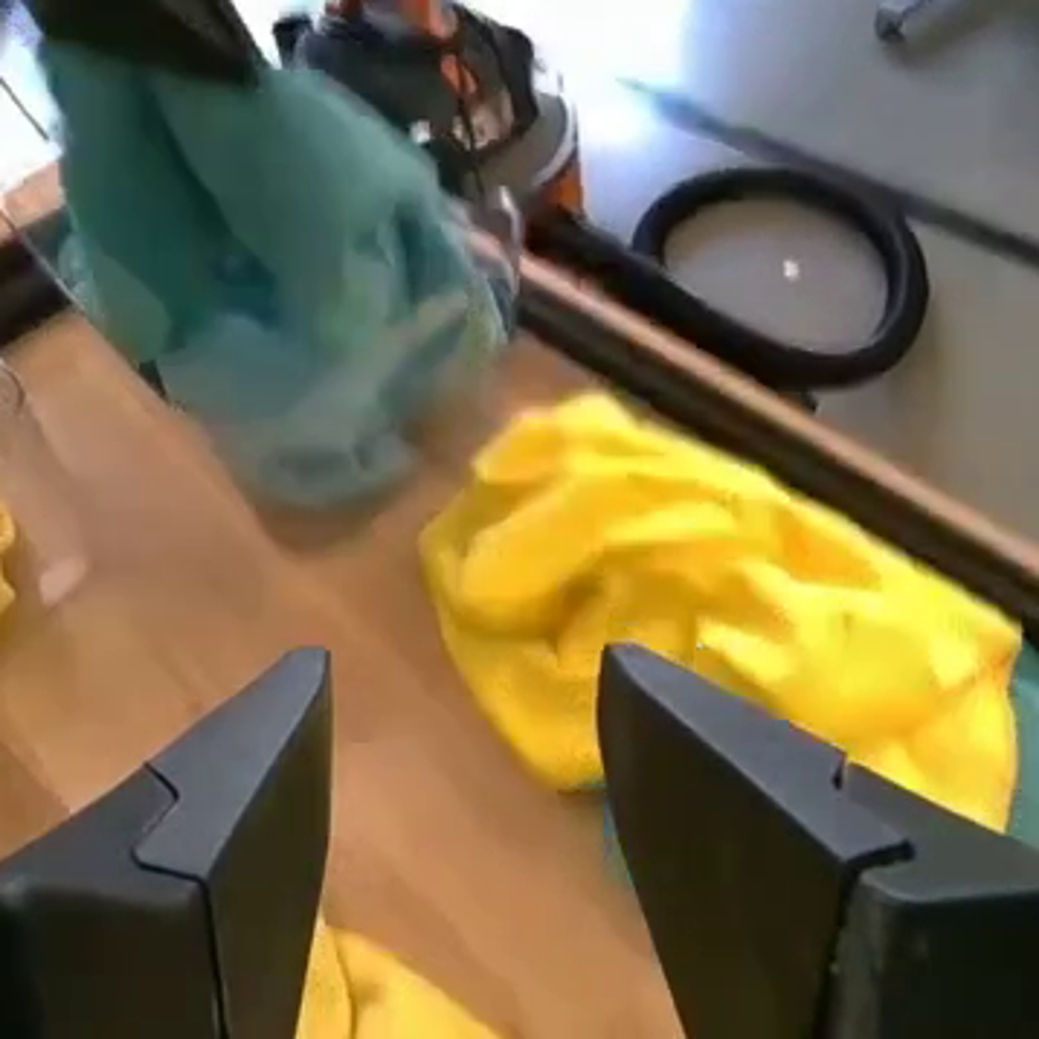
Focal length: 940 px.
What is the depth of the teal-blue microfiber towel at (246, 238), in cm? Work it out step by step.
Physical size ~ 14.5 cm
Edge pixels: (126, 352), (377, 116)
Apparent size = sqrt((377 - 126)**2 + (352 - 116)**2) = 345 px
Depth = focal length * physical size / apparent size = 940 * 14.5 / 345 = 39.5 cm
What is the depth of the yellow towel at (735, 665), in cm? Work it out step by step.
Physical size ~ 23.2 cm
Edge pixels: (432, 520), (1008, 796)
Apparent size = sqrt((1008 - 432)**2 + (796 - 520)**2) = 639 px
Depth = focal length * physical size / apparent size = 940 * 23.2 / 639 = 34.1 cm
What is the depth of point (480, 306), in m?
0.424
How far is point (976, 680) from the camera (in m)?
0.322
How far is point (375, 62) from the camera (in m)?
1.263
